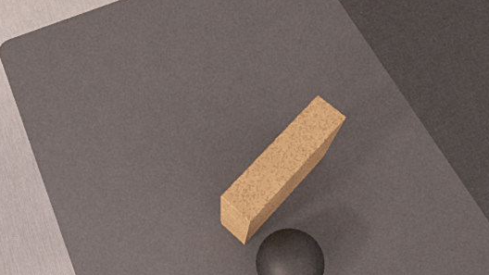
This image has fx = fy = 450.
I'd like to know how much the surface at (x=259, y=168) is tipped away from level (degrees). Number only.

0

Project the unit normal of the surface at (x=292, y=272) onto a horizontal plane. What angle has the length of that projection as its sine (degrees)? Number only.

24

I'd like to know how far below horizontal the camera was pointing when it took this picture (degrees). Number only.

66

